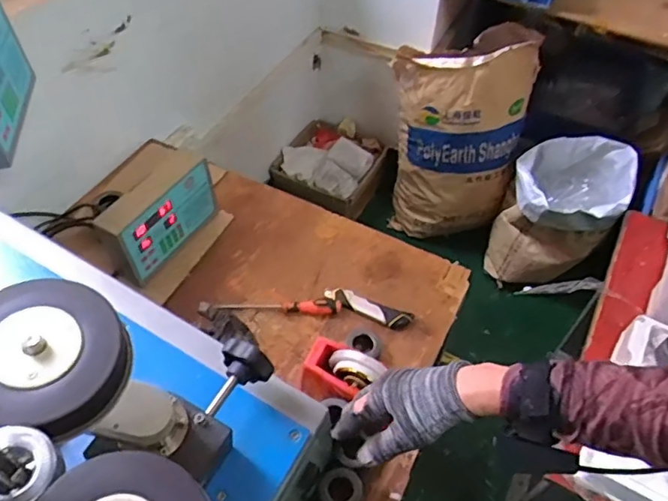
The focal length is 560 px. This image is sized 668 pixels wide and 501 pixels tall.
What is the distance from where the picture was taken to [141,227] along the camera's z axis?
955 mm

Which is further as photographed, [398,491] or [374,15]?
[374,15]

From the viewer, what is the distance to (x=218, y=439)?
0.599 metres

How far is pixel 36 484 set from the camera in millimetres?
401

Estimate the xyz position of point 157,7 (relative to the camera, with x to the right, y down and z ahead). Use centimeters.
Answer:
(-36.7, -50.7, 116.3)

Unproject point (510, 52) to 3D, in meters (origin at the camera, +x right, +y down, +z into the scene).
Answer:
(0.468, -0.528, 1.480)

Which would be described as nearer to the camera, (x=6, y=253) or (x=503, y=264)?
(x=6, y=253)

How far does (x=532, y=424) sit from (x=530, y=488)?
0.765 m

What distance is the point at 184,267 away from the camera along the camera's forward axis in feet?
3.481

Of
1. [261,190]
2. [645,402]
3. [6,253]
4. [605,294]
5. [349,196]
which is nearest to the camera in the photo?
[645,402]

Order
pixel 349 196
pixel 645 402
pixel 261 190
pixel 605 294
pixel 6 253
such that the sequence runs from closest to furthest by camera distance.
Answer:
pixel 645 402 → pixel 6 253 → pixel 605 294 → pixel 261 190 → pixel 349 196

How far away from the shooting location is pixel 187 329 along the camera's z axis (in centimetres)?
72.5

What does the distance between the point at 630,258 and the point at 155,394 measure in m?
0.875

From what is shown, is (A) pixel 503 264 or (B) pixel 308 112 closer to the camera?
(A) pixel 503 264

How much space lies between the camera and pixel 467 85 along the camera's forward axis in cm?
151.8

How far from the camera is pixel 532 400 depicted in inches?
17.37

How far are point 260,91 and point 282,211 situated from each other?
0.735 m

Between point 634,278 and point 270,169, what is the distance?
1.193 meters

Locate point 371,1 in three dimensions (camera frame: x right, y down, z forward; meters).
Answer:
(0.112, -0.735, 1.641)

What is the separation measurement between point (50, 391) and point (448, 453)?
45.30 inches

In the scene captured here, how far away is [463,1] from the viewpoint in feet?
5.023

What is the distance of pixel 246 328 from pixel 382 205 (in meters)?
1.073

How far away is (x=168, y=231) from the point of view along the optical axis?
3.325 ft
